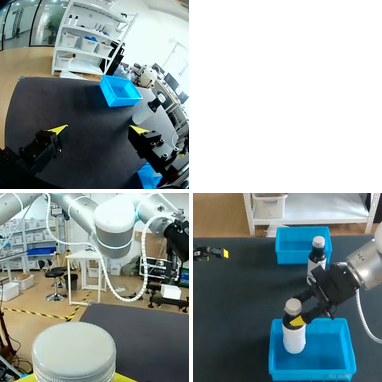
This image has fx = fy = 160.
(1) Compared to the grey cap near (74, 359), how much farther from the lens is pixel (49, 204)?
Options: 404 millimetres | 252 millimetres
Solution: 404 millimetres
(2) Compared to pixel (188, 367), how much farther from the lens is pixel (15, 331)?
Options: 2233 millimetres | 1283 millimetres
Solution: 1283 millimetres
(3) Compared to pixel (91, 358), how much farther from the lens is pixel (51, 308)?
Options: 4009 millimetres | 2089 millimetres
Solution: 2089 millimetres
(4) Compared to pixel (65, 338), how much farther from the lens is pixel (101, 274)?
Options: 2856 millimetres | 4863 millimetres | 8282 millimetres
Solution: 2856 millimetres
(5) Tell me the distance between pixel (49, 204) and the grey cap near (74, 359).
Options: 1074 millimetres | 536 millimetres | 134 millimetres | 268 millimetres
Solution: 536 millimetres
